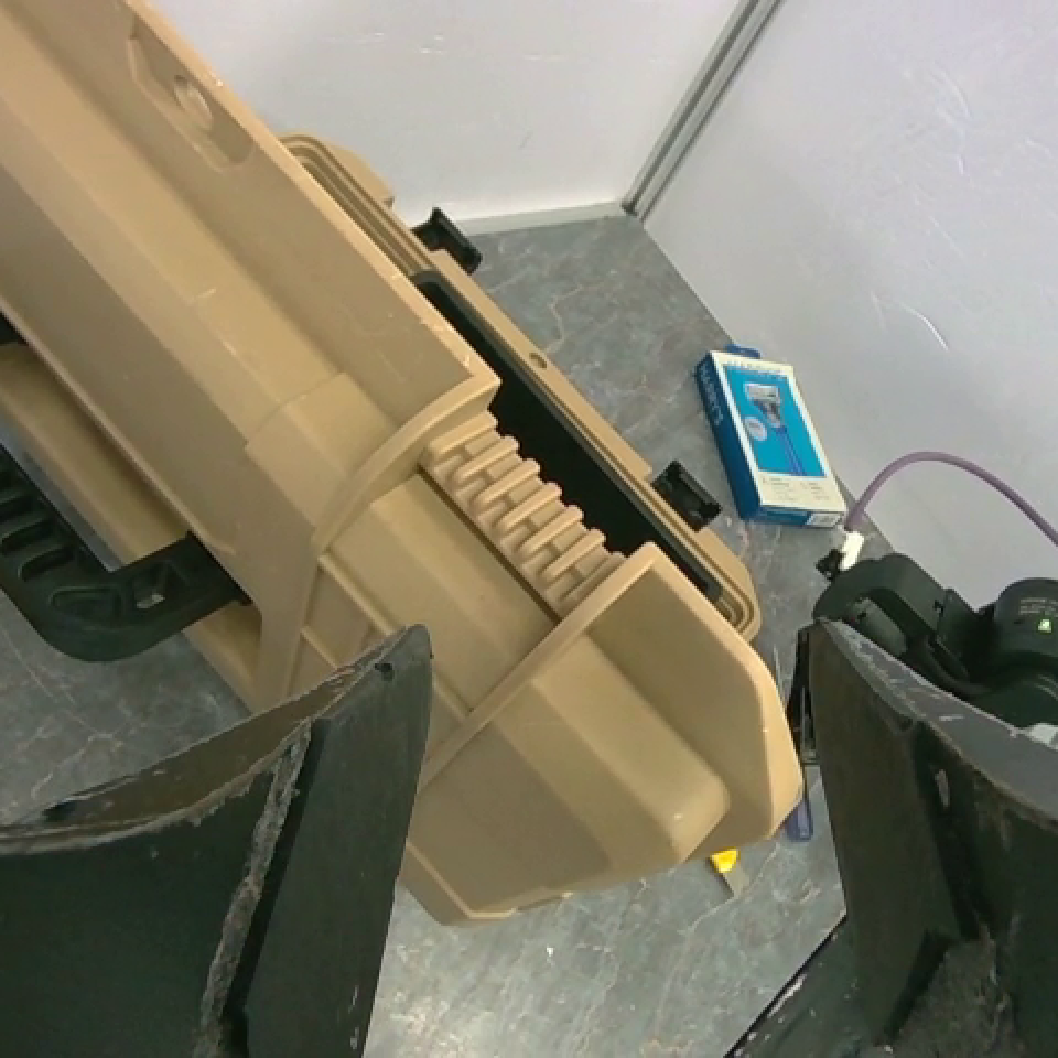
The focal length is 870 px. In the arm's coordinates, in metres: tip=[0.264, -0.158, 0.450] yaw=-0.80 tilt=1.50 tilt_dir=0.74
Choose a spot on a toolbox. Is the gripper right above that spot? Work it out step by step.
Toolbox: pixel (486, 530)
Going straight down, the gripper lands at: (278, 990)
Gap right in the picture ≈ -0.016 m (as if seen from straight overhead; perspective puts the point's pixel right of the landing spot)
Gap up in the picture ≈ 0.045 m
Picture right, in the arm's axes = (cos(yaw), sin(yaw)) = (cos(-0.80), sin(-0.80)) = (0.697, -0.717)
Picture up, in the arm's axes = (-sin(yaw), cos(yaw)) = (0.717, 0.697)
Move = gap right × picture right + gap up × picture up = -0.016 × (0.697, -0.717) + 0.045 × (0.717, 0.697) = (0.021, 0.043) m
Goal = tip + move = (0.264, -0.158) + (0.021, 0.043) = (0.285, -0.115) m
Length of the move = √(0.021² + 0.043²) = 0.048 m
Lined up (within 0.02 m)? 0.048 ≥ 0.02, so no
